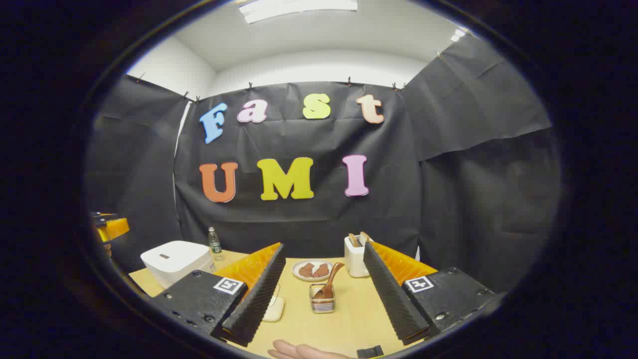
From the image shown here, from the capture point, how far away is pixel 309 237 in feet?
3.36

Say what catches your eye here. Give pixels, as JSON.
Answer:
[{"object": "table", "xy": [349, 319]}]

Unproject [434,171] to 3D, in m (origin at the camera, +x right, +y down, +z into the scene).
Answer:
(0.716, -0.079, 0.825)

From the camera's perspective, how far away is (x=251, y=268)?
93 millimetres

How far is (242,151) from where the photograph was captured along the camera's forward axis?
986mm

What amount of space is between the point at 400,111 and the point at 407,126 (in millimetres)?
153

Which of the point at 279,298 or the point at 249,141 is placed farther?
the point at 249,141

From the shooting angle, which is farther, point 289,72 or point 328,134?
point 289,72

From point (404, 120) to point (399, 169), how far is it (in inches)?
17.48

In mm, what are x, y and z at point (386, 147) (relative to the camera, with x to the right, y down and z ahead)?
(452, -276, 1027)

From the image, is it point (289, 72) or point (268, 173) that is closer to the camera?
point (268, 173)

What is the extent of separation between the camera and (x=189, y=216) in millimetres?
901

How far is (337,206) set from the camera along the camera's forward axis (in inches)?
40.80

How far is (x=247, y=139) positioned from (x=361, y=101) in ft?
2.92

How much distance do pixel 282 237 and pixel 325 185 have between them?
49.6cm

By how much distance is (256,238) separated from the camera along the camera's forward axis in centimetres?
98.0

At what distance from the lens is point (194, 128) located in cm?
96.4

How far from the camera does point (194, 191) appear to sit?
0.93 m
